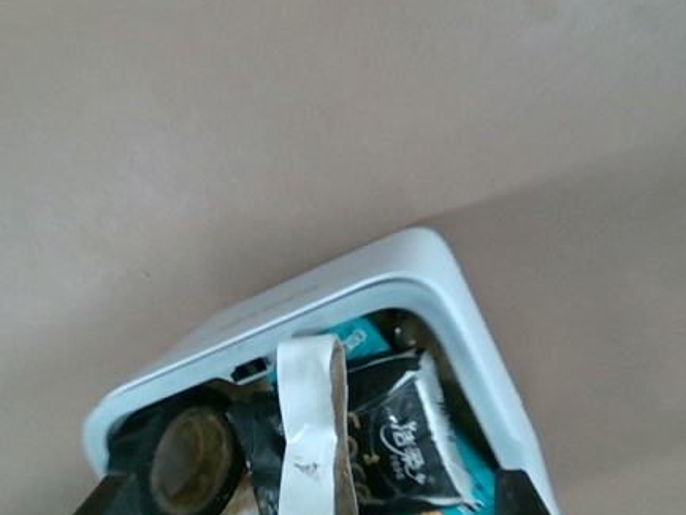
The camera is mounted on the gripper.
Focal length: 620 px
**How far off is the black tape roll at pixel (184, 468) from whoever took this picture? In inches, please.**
9.8

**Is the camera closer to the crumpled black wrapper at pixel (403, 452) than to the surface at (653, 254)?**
yes

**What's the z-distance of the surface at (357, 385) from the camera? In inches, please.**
8.9

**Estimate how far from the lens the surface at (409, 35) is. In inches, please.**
11.5

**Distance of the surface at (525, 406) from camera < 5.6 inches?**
no

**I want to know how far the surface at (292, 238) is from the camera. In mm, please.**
327

